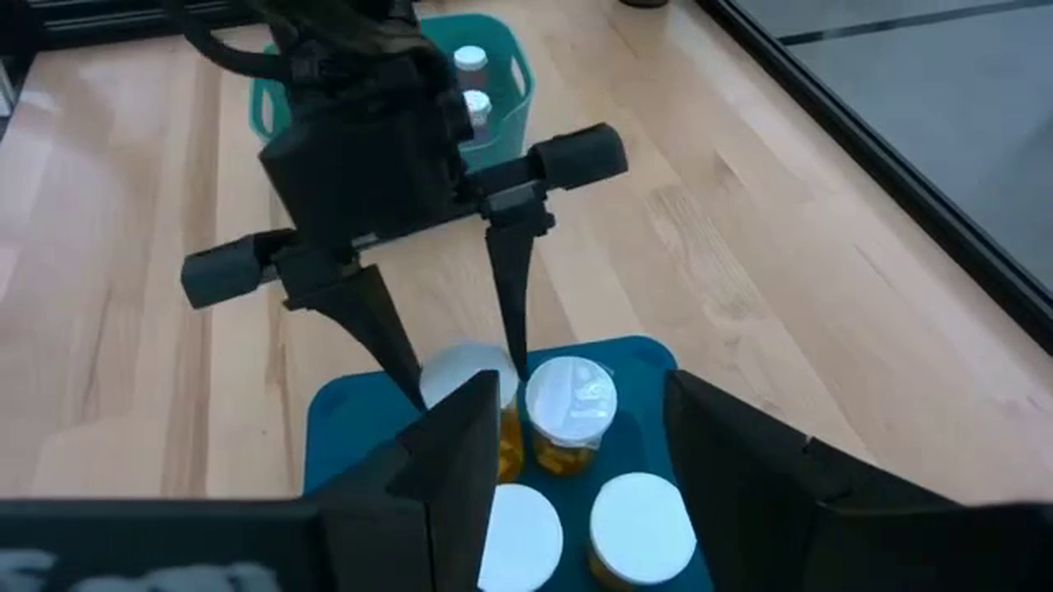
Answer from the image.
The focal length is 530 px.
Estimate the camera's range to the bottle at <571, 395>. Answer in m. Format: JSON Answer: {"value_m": 0.259}
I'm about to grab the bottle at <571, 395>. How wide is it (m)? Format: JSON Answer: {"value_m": 0.041}
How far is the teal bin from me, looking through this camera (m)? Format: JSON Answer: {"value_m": 0.453}
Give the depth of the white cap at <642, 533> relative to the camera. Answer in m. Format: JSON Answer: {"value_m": 0.222}
